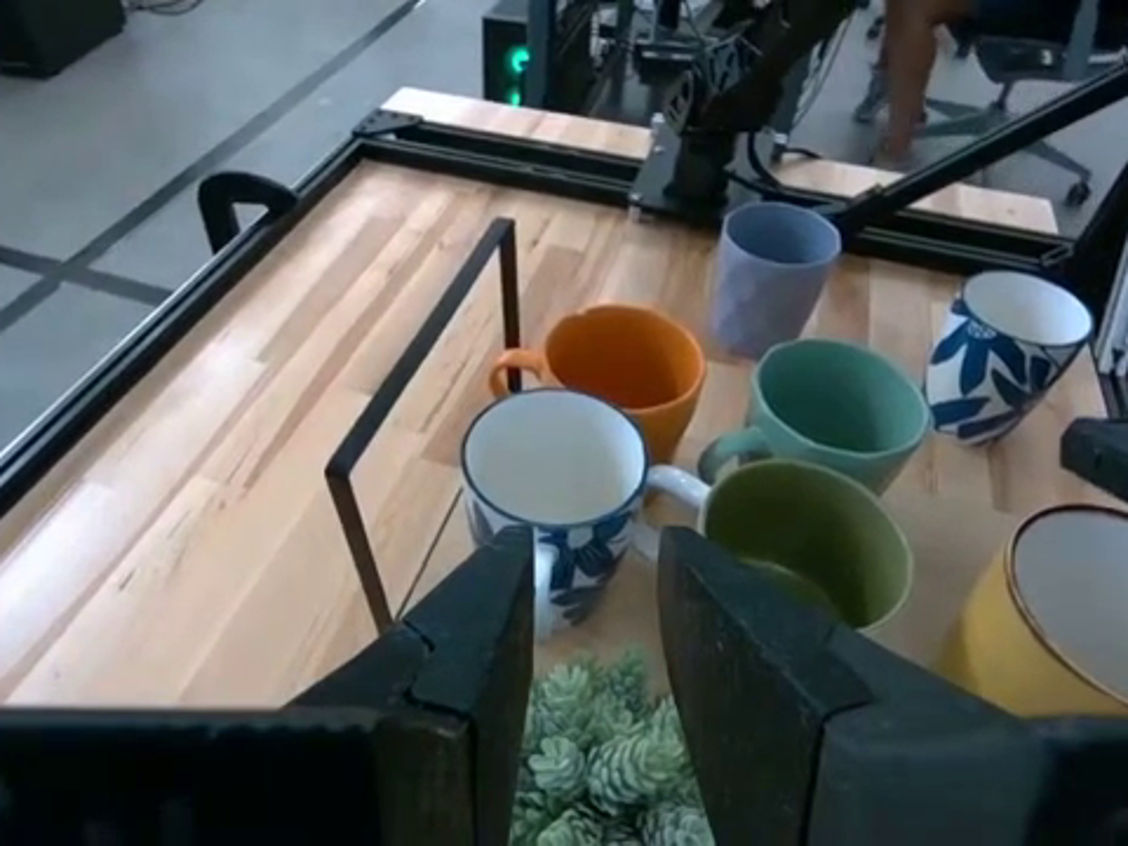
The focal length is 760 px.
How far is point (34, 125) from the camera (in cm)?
275.3
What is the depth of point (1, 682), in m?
0.418
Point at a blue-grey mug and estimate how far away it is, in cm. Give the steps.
Location: (779, 238)
Edges: (742, 356), (793, 204)
Span in pixels = sqrt((793 - 742)^2 + (356 - 204)^2) = 160 px
Real span ≈ 12.5 cm
Distance = focal length * real span / span in pixels = 760 * 12.5 / 160 = 59.4 cm
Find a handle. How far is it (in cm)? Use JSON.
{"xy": [518, 360], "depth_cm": 42.4}
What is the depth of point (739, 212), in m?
0.595
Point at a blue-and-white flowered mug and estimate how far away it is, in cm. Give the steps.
Location: (1018, 325)
Edges: (962, 437), (1040, 279)
Span in pixels = sqrt((1040 - 962)^2 + (437 - 279)^2) = 176 px
Real span ≈ 12.0 cm
Distance = focal length * real span / span in pixels = 760 * 12.0 / 176 = 51.8 cm
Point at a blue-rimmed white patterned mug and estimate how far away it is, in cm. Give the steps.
Location: (555, 447)
Edges: (499, 399), (614, 571)
Span in pixels = sqrt((614 - 499)^2 + (571 - 399)^2) = 207 px
Real span ≈ 9.7 cm
Distance = focal length * real span / span in pixels = 760 * 9.7 / 207 = 35.6 cm
